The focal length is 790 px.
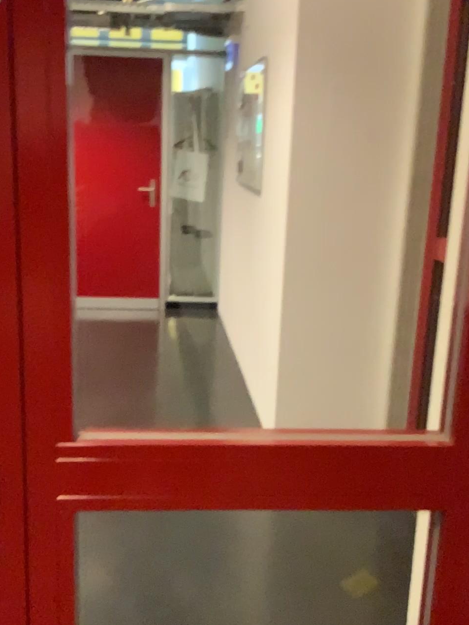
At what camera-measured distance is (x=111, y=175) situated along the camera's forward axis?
194 centimetres

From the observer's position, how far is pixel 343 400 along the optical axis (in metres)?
3.84

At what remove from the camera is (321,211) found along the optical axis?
3648 millimetres

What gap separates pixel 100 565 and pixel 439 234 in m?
1.96

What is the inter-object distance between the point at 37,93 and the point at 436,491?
2.25 feet

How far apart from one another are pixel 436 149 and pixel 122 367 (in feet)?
6.35

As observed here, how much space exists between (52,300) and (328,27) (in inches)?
114

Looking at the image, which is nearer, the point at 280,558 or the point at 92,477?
the point at 92,477

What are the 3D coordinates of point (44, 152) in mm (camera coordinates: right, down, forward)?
(-210, -176, 878)

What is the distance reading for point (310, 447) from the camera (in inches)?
39.4

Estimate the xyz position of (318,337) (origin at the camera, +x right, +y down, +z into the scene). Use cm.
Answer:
(40, 12, 377)

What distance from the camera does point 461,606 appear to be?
1.06m

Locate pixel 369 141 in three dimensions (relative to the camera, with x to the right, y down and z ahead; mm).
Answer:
(607, -766, 3618)

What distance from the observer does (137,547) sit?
286 centimetres

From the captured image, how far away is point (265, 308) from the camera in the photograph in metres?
4.10

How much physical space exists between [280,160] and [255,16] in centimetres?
121

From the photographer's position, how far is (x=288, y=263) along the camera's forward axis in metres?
3.70

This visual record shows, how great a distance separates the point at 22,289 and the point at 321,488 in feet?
1.47

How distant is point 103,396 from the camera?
2.11m
